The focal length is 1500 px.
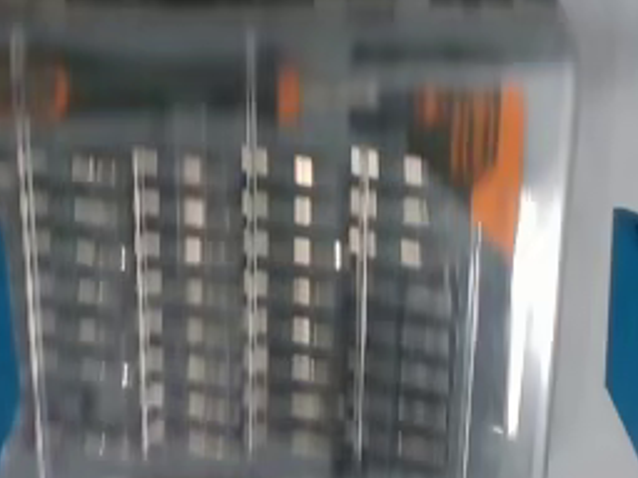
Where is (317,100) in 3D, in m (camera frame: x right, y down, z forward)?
(0.000, -0.031, 0.335)

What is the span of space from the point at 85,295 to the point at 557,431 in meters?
0.129

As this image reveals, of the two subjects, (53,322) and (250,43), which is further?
(53,322)

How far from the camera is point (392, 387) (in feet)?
1.178

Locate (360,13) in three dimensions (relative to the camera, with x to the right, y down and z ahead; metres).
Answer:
(0.009, -0.050, 0.331)

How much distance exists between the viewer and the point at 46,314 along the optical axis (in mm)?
353

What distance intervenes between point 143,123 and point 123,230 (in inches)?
1.04

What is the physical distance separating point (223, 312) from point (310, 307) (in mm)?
21

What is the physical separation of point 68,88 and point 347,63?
0.203ft

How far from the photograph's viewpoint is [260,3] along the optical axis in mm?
330

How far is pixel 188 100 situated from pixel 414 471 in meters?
0.108

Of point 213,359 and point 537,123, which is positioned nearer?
point 537,123

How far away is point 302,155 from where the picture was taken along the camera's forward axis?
1.113 ft

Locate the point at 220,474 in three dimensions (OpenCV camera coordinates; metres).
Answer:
(-0.024, 0.058, 0.369)

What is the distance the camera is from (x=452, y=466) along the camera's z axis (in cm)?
36.6

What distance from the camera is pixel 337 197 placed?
342mm

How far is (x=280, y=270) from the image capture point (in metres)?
0.349

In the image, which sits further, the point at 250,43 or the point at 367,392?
the point at 367,392

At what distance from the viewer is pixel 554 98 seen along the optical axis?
13.03 inches

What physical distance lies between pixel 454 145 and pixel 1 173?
0.102 meters

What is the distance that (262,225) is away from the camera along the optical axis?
345 mm
